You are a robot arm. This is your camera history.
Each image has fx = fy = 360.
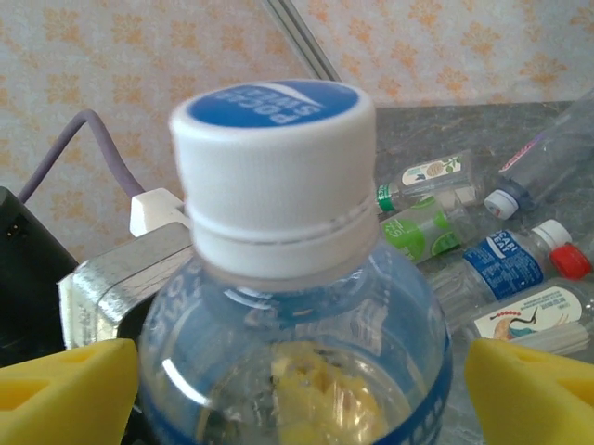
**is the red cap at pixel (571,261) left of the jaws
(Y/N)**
N

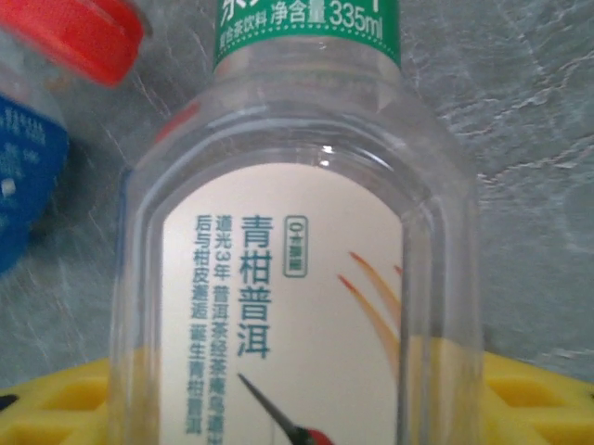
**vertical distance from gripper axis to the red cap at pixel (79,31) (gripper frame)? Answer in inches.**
up 3.0 inches

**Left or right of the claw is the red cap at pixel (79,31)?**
left

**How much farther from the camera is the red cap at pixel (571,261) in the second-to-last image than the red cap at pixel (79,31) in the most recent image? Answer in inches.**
9.1 inches

